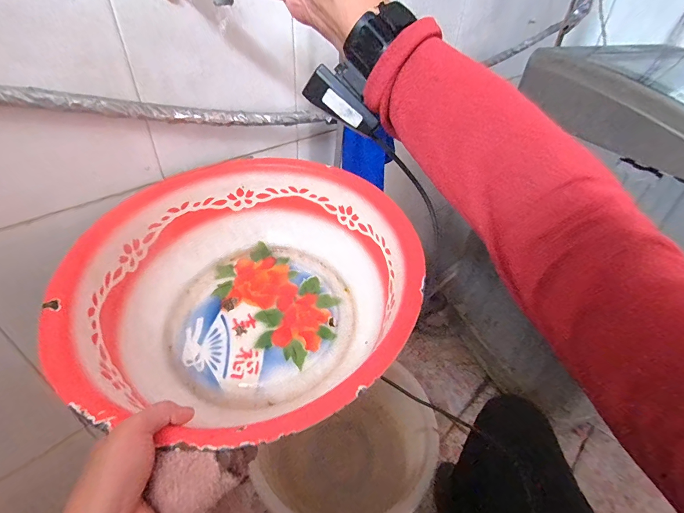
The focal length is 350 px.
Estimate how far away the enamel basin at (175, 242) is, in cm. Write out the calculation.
Endpoints: (42, 304), (421, 302)
Physical span ≈ 46.3 cm
Span in the image = √((421 − 42)² + (304 − 302)²) = 379 px
Distance = focal length × physical span ÷ span in the image = 350 × 46.3 ÷ 379 = 42.8 cm
